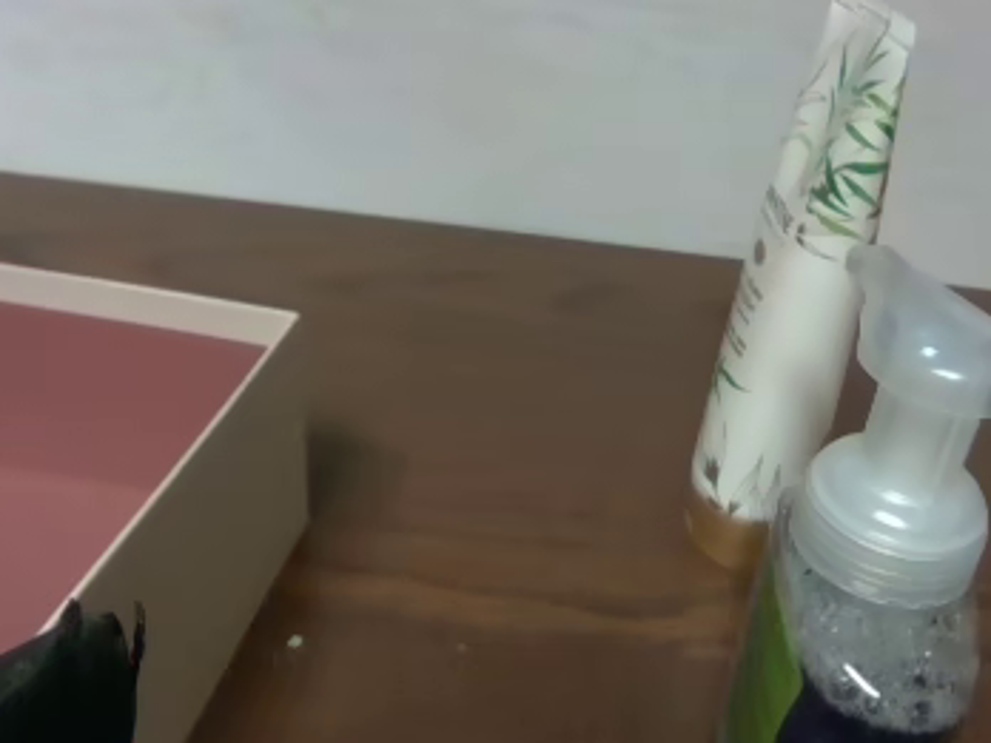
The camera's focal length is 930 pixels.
**Would it be correct to say the pump soap bottle at (855, 673) sits farther from the lens than the tall white lotion tube? Format: JSON**
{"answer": "no"}

**In the camera's view, would moving the gripper a little to the right bring it sideways nearer to the pump soap bottle at (855, 673)? Format: JSON**
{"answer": "yes"}

**If a grayscale depth render shows close things white and distant things black, which would be whiter, the tall white lotion tube or the pump soap bottle at (855, 673)? Format: JSON**
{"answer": "the pump soap bottle"}

**Suppose the lens faces south horizontally: is the pump soap bottle at (855, 673) more to the west or east of the image centre? Format: JSON**
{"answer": "west"}

